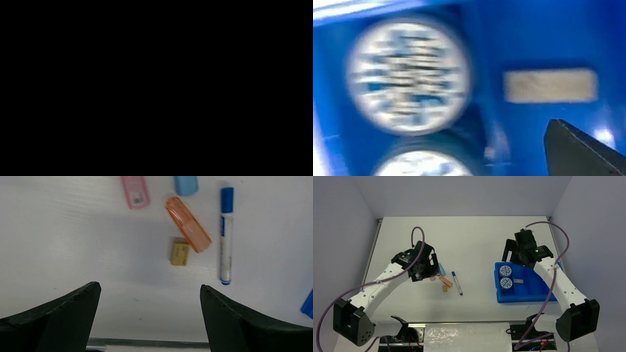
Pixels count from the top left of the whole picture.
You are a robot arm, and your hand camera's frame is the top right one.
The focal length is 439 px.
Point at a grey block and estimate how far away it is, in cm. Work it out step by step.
Position in the image: (549, 85)
Edge pixels: (504, 85), (597, 85)
Size in the image = 597 - 504 = 93 px
Real size ≈ 5.8 cm
Depth = focal length × real size / size in the image = 439 × 5.8 / 93 = 27.4 cm
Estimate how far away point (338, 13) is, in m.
0.215
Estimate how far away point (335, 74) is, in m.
0.238
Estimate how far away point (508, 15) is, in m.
0.282
